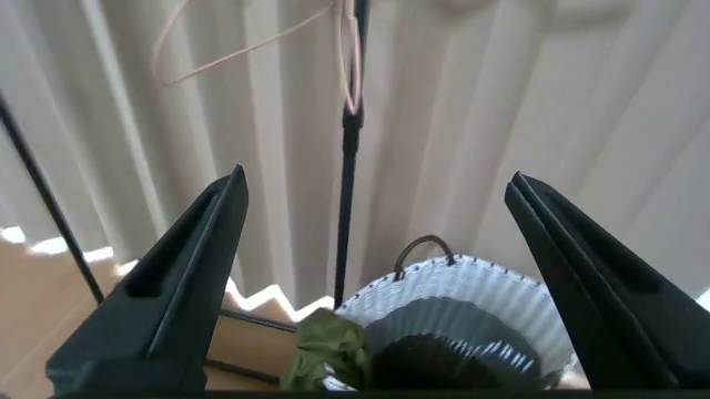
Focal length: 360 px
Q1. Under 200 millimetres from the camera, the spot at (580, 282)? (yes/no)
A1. yes

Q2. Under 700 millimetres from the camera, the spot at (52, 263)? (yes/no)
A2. no

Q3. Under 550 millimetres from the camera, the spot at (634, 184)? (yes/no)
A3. no

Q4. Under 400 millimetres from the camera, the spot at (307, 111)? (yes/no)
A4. no

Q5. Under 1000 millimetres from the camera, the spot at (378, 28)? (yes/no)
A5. yes

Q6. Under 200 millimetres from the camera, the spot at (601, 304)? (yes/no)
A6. yes

